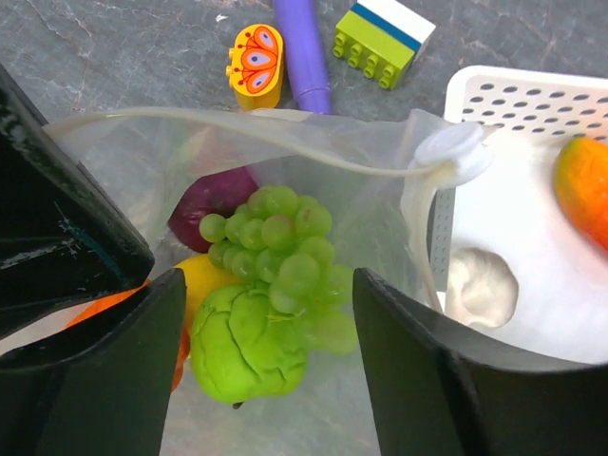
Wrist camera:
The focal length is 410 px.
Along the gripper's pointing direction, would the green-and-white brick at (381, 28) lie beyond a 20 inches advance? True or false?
false
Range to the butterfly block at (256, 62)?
12.7 inches
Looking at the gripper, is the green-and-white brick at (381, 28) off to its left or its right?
right
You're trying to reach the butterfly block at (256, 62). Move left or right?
left
